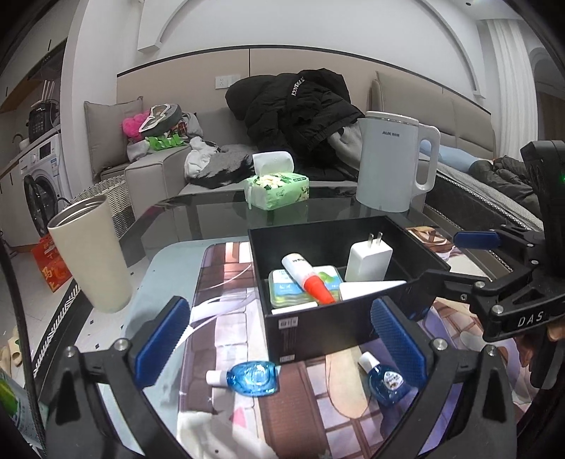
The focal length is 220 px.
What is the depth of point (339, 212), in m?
0.449
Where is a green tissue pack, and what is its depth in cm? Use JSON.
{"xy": [277, 191], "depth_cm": 42.9}
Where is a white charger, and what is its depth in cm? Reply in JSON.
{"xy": [367, 260], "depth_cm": 21.4}
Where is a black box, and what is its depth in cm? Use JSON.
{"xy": [314, 325], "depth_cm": 14.1}
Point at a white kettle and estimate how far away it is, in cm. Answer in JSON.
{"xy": [392, 162], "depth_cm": 41.3}
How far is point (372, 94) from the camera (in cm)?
126.0
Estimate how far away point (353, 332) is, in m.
0.161
